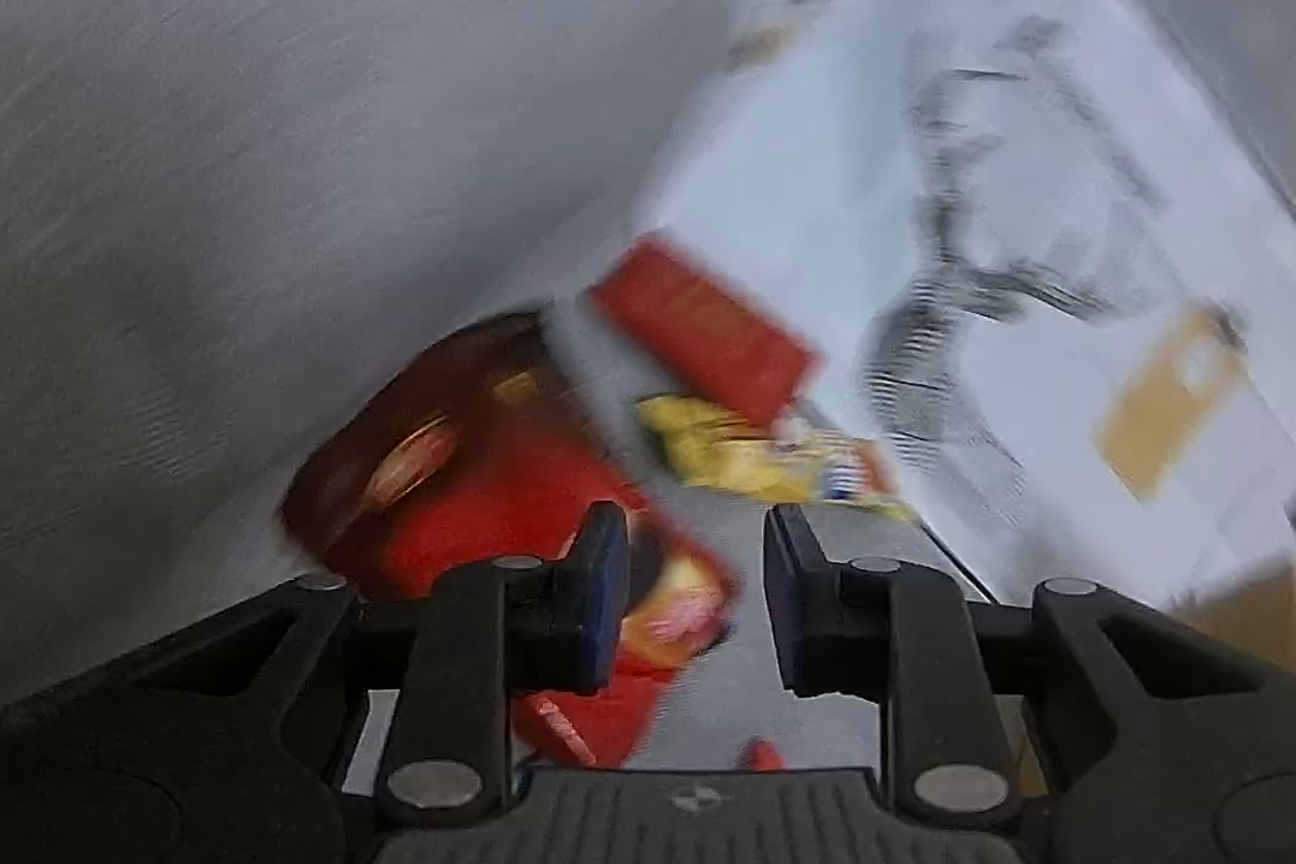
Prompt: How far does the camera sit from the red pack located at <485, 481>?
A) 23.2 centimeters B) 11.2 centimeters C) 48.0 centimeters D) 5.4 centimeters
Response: A

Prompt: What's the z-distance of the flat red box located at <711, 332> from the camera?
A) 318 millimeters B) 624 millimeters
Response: A

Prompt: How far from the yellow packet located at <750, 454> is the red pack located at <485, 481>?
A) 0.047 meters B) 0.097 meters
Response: B

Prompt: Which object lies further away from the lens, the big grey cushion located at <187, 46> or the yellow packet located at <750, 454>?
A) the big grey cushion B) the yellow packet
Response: B

